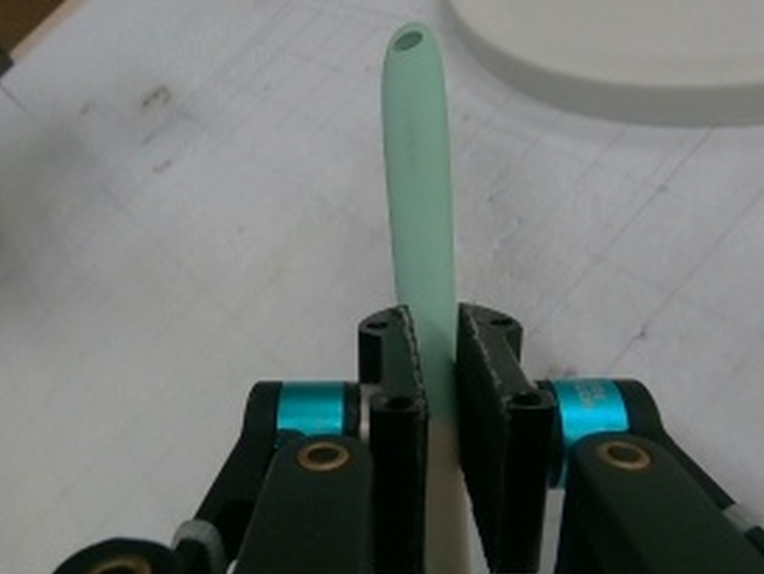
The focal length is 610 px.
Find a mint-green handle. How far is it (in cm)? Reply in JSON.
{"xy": [409, 93], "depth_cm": 12.8}
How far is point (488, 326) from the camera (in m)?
0.093
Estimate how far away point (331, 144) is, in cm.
21.1
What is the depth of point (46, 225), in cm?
26.7
